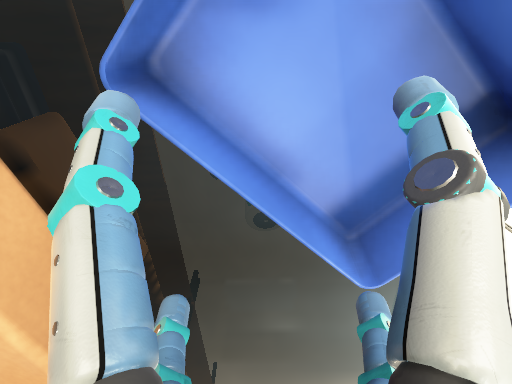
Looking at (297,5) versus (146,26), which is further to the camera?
(297,5)

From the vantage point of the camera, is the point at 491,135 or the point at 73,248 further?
the point at 491,135

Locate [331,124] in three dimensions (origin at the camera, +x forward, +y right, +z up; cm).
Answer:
(18.2, 4.9, 4.4)

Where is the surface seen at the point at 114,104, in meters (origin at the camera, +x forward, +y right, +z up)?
(0.088, -0.045, 0.028)

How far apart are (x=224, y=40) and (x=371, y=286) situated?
17.7 cm

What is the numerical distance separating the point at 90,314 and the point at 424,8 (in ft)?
0.65

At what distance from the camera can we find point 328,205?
8.40 inches

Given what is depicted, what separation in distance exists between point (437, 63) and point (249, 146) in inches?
4.80

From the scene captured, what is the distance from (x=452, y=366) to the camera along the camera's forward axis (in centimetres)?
3.8

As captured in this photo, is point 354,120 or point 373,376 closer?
point 373,376

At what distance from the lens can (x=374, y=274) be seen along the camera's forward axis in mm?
189

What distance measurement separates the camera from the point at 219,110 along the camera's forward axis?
17.9cm

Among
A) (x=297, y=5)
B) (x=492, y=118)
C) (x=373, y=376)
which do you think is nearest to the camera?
(x=373, y=376)

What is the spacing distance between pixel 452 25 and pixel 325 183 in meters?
0.11

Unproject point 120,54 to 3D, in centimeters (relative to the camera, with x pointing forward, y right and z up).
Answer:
(12.5, -6.0, 6.1)

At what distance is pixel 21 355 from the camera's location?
0.18 m

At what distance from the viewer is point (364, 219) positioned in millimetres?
219

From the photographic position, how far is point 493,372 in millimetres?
37

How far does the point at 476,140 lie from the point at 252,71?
15.4 cm

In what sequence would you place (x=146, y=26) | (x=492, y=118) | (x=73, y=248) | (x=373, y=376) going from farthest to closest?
1. (x=492, y=118)
2. (x=146, y=26)
3. (x=373, y=376)
4. (x=73, y=248)

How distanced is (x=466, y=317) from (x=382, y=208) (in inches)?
7.29

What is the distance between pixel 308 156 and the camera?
0.19 metres

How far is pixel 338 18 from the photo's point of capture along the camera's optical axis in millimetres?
153
